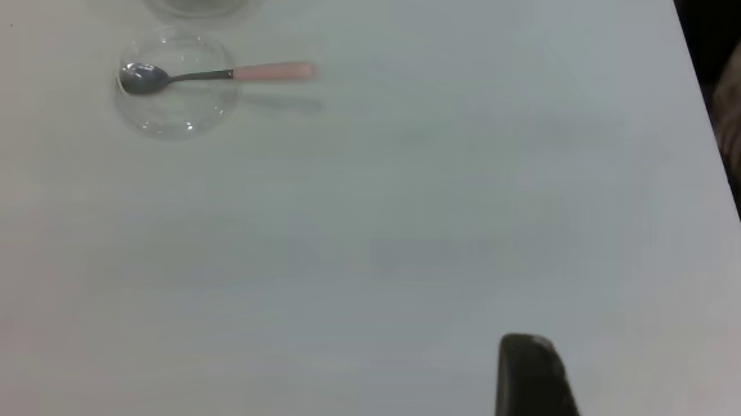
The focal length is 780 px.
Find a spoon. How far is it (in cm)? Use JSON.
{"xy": [139, 77], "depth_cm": 55.8}
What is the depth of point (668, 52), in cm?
57.2
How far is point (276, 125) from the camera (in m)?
0.54
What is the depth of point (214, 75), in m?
0.56
